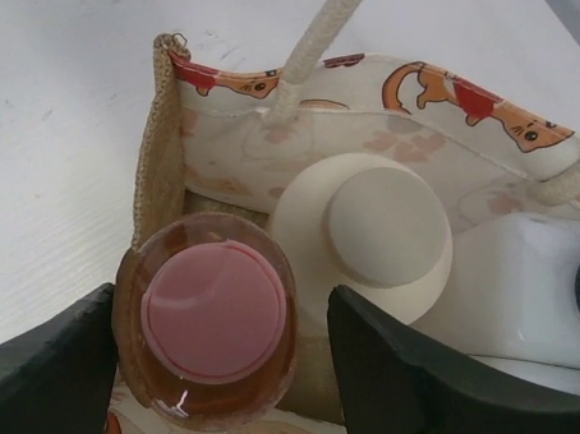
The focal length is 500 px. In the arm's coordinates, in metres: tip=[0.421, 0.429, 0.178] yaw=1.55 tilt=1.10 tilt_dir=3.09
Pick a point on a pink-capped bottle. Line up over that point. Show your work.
Pink-capped bottle: at (205, 321)
Spot straight below the gripper: (225, 294)
Error right in the picture ≈ -0.006 m
Error up in the picture ≈ -0.009 m
Picture right, in the arm's axes = (cos(yaw), sin(yaw)) = (cos(1.55), sin(1.55)) = (0.021, 1.000)
Picture up, in the arm's axes = (-sin(yaw), cos(yaw)) = (-1.000, 0.021)
Move = error right × picture right + error up × picture up = -0.006 × (0.021, 1.000) + (-0.009) × (-1.000, 0.021) = (0.009, -0.006) m
New position = tip + move = (0.421, 0.429) + (0.009, -0.006) = (0.430, 0.423) m
Distance to move = √(0.009² + (-0.006)²) = 0.011 m
Lined up before moving (within 0.02 m)? 0.011 < 0.02, so yes
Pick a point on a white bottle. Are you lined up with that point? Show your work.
White bottle: at (537, 301)
Spot straight below the gripper: (225, 294)
Error right in the picture ≈ 0.092 m
Error up in the picture ≈ -0.002 m
Picture right, in the arm's axes = (cos(yaw), sin(yaw)) = (cos(1.55), sin(1.55)) = (0.021, 1.000)
Picture up, in the arm's axes = (-sin(yaw), cos(yaw)) = (-1.000, 0.021)
Move = error right × picture right + error up × picture up = 0.092 × (0.021, 1.000) + (-0.002) × (-1.000, 0.021) = (0.004, 0.092) m
New position = tip + move = (0.421, 0.429) + (0.004, 0.092) = (0.425, 0.521) m
Distance to move = √(0.004² + 0.092²) = 0.092 m
Lined up (within 0.02 m)? 0.092 ≥ 0.02, so no
